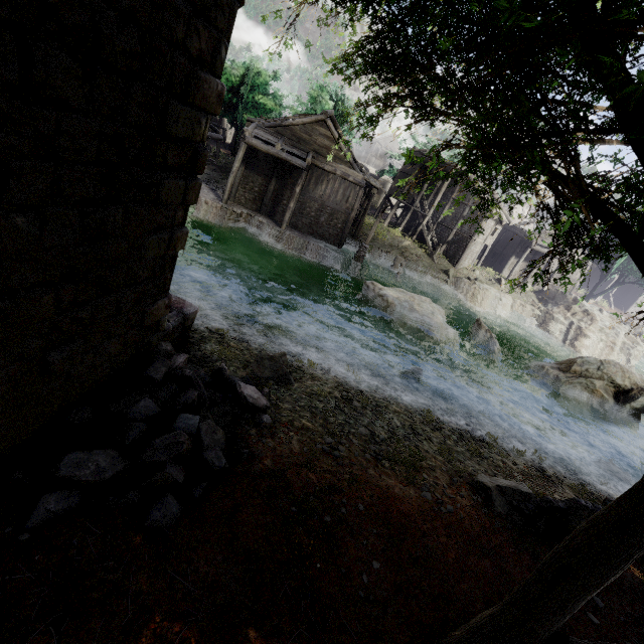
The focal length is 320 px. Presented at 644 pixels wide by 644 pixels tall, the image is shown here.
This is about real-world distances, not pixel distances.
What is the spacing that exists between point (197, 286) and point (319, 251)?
515 inches

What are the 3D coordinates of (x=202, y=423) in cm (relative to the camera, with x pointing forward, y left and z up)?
(518, 192, -163)

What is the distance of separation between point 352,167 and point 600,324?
30.9m

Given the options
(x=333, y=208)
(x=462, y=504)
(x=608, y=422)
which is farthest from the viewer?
(x=333, y=208)

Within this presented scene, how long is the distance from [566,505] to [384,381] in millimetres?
6210

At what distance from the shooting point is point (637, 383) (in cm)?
1823

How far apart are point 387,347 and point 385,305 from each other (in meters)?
3.72

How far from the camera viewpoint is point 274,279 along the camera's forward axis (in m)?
19.0

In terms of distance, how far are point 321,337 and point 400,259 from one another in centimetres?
2100

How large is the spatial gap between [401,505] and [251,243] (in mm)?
20635

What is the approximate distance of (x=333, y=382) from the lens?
33.4 ft

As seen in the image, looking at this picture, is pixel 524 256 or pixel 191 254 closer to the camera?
pixel 191 254

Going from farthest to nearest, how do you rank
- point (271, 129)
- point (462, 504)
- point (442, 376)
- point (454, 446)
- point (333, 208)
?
point (333, 208)
point (271, 129)
point (442, 376)
point (454, 446)
point (462, 504)

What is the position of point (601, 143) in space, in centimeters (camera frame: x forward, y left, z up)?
(208, -181, 116)

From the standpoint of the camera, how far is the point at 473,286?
32781mm

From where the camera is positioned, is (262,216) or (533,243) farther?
(533,243)

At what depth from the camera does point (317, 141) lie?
24422mm

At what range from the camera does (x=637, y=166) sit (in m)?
2.81

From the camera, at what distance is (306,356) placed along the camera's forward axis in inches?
451

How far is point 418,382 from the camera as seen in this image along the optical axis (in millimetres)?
13625

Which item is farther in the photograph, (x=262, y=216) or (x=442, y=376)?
(x=262, y=216)

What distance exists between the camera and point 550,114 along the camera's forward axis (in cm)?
235

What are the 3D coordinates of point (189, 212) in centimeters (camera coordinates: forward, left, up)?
(2361, 970, 801)
